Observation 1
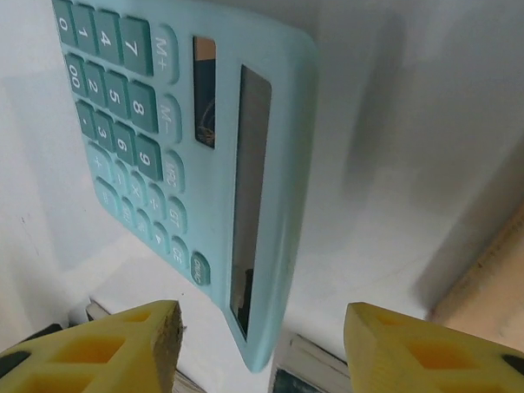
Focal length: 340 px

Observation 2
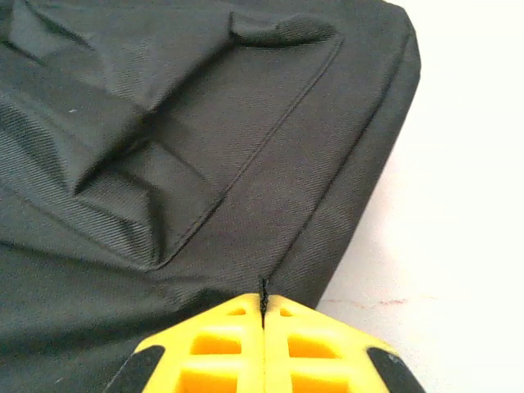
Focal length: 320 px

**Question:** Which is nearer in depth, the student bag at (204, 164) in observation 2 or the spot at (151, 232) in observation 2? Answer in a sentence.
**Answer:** The spot at (151, 232) in observation 2 is closer to the camera.

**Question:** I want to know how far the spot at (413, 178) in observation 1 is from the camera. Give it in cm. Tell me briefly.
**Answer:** Depth: 10.3 centimeters.

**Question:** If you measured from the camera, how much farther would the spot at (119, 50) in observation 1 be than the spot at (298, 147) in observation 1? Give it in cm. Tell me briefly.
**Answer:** 4.0 centimeters.

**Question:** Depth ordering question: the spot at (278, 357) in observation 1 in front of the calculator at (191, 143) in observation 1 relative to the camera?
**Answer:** no

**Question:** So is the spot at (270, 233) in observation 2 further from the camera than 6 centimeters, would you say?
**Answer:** yes

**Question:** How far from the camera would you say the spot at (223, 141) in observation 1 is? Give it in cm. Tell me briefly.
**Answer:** 10.1 centimeters or so.

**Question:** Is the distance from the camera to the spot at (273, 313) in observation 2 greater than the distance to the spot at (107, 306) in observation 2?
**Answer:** no

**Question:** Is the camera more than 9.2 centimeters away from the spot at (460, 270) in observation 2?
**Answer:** yes

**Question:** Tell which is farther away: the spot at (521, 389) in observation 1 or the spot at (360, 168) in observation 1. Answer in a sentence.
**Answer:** I'd go with the spot at (360, 168) in observation 1.

